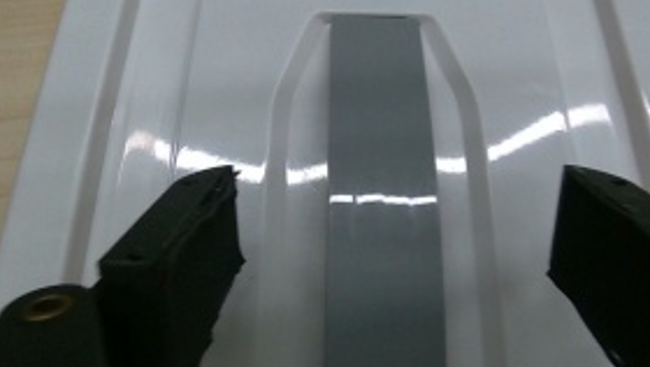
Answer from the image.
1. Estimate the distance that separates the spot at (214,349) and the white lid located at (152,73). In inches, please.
approximately 3.0 in
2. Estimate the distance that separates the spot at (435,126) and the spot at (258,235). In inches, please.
approximately 2.2 in
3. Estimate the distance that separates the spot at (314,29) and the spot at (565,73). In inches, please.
approximately 2.9 in
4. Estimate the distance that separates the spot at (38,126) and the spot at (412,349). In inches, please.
approximately 4.3 in
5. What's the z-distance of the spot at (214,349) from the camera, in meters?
approximately 0.119 m
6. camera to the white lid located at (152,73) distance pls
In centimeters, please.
approximately 14.4 cm
